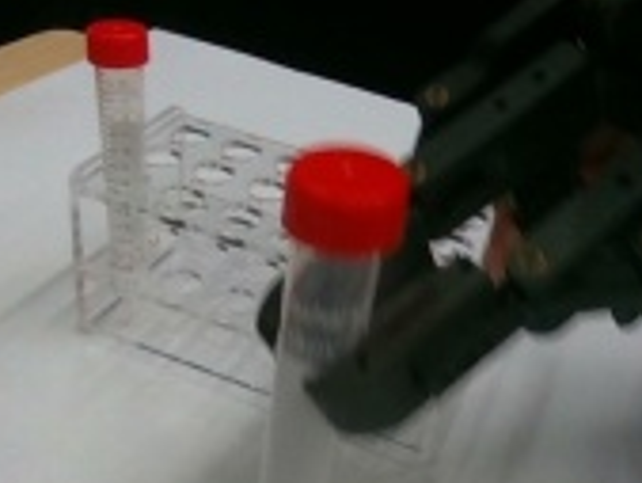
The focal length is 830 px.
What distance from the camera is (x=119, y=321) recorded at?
348 mm

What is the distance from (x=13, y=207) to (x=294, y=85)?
0.243m

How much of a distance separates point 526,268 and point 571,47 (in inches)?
2.30

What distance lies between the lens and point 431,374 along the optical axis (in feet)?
0.510

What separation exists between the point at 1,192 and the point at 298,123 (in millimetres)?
196

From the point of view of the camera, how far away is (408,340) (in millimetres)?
150

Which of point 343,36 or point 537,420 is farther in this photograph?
point 343,36

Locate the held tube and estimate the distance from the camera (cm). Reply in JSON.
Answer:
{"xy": [298, 443], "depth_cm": 16.4}

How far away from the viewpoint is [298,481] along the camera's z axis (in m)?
0.166

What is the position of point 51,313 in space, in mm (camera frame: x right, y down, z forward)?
(-117, 31, 351)

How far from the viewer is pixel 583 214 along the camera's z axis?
0.153m

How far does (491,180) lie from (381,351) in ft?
0.180

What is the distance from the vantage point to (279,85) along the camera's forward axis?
593 mm

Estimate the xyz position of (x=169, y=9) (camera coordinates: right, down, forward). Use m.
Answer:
(-0.256, -0.384, 1.418)

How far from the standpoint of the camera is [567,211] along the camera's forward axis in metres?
0.155

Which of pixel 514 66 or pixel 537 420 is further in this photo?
pixel 537 420

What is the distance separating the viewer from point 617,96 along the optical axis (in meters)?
0.186

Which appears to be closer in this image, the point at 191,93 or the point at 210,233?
the point at 210,233
